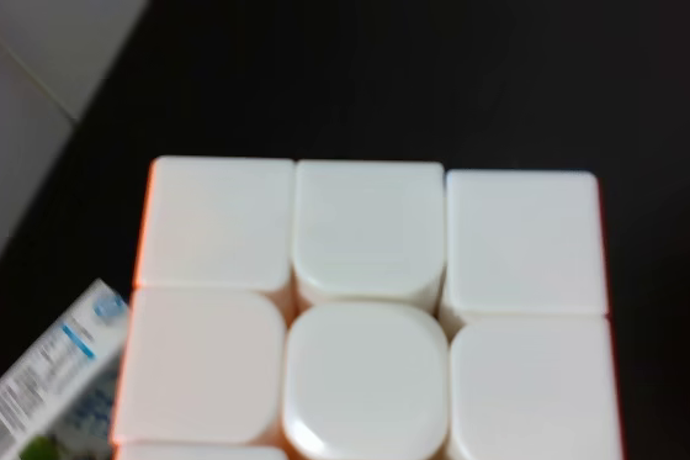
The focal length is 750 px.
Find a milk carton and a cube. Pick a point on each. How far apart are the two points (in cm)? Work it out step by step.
Milk carton: pixel (47, 413), depth ~ 36.2 cm
Cube: pixel (367, 384), depth ~ 8.1 cm
Offset in the image plane ~ 14.8 cm
Depth offset = 36.2 - 8.1 = 28.1 cm
Total distance = sqrt(offset in the image plane**2 + depth offset**2) = sqrt(14.8**2 + 28.1**2) = 31.8 cm
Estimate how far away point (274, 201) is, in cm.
9.3
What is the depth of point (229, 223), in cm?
9.2
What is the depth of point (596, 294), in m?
0.087
